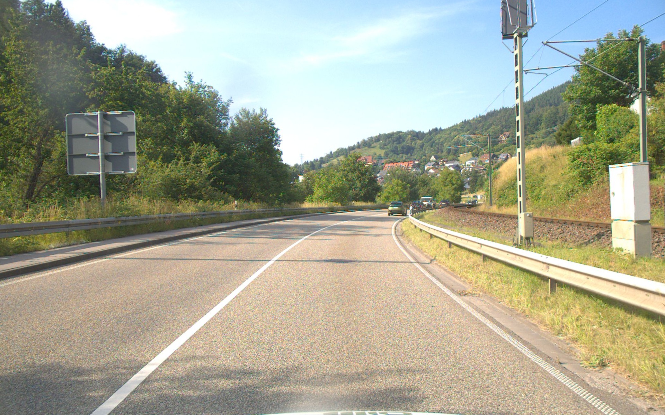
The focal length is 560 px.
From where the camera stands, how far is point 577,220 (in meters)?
19.1

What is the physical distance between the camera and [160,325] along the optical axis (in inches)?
273

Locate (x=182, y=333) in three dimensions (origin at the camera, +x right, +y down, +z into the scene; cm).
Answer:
(-180, 142, 646)

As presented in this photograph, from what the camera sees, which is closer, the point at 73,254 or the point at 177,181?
the point at 73,254

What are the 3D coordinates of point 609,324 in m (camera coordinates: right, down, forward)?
(3.12, 1.32, 6.41)

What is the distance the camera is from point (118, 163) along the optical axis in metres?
21.6

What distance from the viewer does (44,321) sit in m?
7.00

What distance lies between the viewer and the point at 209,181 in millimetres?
41799

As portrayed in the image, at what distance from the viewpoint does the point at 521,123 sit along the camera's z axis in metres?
14.2

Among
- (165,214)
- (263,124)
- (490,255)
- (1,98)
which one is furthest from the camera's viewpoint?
(263,124)

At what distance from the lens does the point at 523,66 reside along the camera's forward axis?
14.1 meters

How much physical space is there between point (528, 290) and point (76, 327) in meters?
6.50

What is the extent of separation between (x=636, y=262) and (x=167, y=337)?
7.54m

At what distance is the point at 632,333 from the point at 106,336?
5723mm

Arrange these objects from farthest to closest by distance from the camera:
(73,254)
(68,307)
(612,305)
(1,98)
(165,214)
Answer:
(1,98) > (165,214) > (73,254) > (68,307) > (612,305)

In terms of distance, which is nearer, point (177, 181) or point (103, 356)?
point (103, 356)

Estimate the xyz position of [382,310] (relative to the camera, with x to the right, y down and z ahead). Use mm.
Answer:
(657, 1486, 8192)

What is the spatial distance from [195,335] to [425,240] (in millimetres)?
14145

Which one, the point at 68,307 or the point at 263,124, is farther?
the point at 263,124

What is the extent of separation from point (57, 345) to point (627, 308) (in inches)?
259

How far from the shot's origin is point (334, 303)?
28.3 ft

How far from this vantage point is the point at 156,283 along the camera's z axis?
1018 cm

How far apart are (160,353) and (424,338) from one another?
9.44 ft
